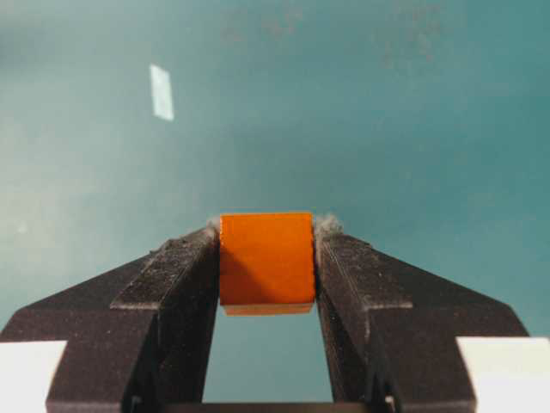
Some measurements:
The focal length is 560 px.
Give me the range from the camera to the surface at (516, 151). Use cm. 32.5
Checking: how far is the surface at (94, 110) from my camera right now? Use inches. 14.2
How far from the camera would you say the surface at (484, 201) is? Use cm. 31.8
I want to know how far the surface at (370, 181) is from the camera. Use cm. 32.7
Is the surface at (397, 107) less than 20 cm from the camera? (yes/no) no
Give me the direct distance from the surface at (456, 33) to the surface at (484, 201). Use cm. 11.6
